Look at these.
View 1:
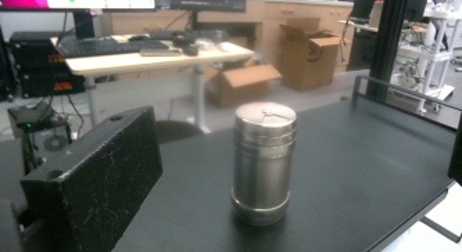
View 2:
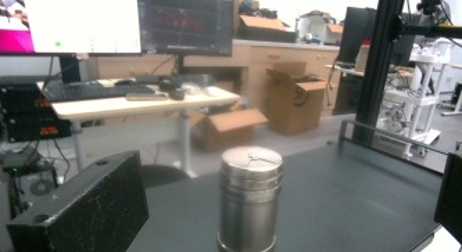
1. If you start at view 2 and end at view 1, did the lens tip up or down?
down
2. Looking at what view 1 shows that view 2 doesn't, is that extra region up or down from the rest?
down
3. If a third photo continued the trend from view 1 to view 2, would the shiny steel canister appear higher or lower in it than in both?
lower
